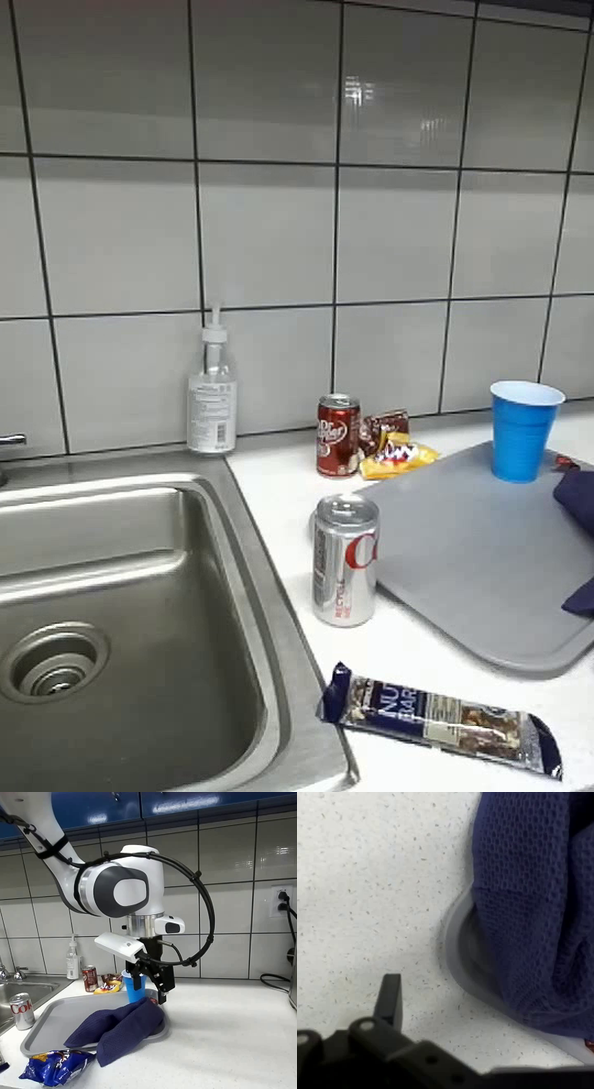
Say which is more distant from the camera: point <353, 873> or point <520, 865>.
point <353, 873>
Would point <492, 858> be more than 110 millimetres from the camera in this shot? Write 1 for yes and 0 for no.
1
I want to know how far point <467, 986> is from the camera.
299 millimetres
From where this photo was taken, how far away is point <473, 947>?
301 millimetres
